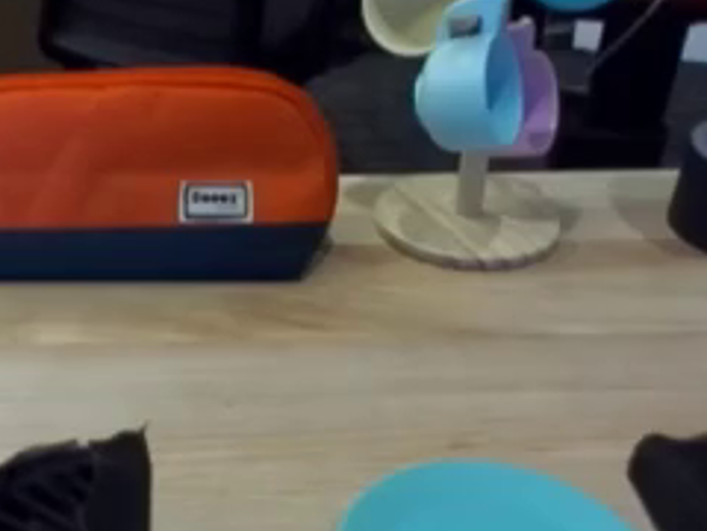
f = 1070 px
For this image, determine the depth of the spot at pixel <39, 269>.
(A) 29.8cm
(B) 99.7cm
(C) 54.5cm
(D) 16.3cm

C

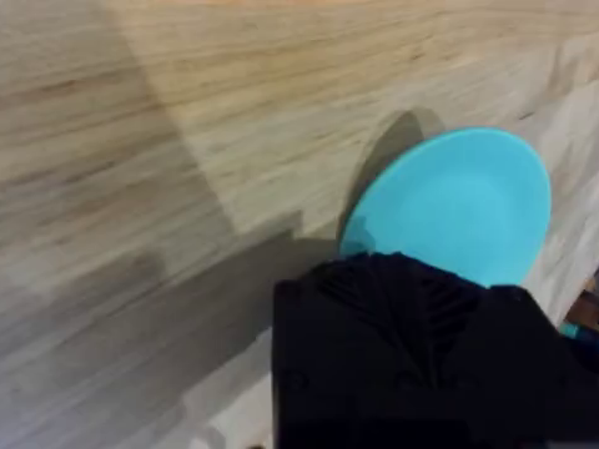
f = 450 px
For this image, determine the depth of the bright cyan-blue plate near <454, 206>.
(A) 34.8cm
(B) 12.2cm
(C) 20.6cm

C

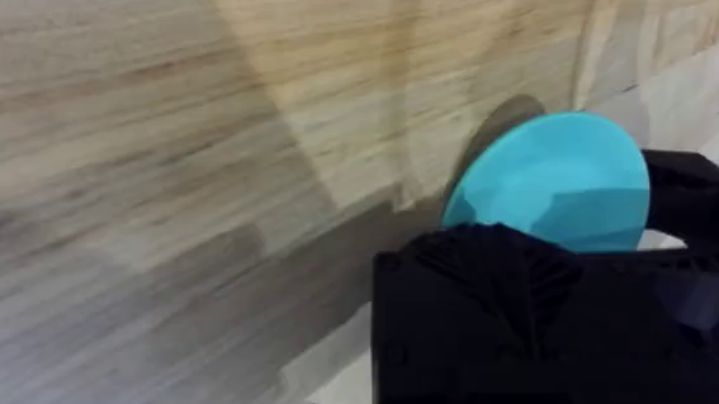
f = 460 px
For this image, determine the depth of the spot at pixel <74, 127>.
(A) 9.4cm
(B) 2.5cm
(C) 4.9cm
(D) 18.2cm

A

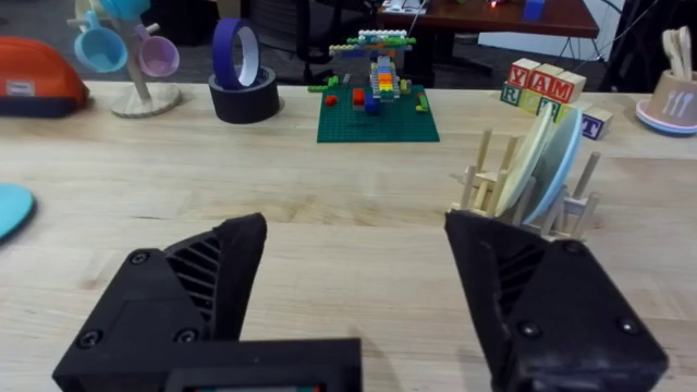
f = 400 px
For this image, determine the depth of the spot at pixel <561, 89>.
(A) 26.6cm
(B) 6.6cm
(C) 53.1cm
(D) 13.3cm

C

